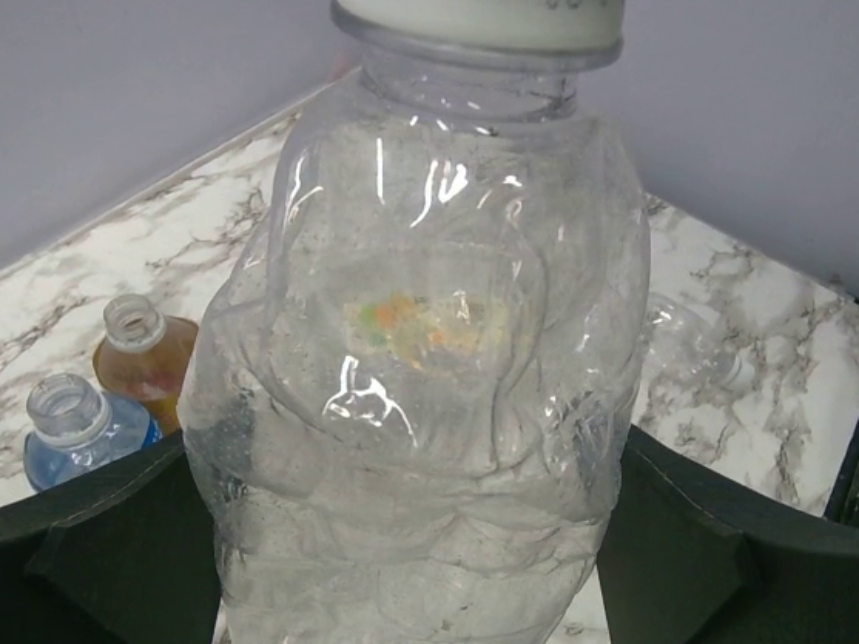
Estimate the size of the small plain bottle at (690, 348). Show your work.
Real size ≈ 11.3 cm
Edge pixels: (646, 320), (749, 385)
Size in the image = √((749 - 646)² + (385 - 320)²) = 122 px
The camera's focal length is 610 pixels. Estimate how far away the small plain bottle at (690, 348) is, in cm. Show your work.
Depth = focal length · real size / size in the image = 610 · 11.3 / 122 = 56.5 cm
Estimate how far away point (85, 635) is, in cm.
7.8
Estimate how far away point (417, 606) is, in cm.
7.6
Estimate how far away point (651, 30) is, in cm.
66.0
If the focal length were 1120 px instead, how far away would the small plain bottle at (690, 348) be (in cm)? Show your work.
Depth = focal length · real size / size in the image = 1120 · 11.3 / 122 = 103.7 cm
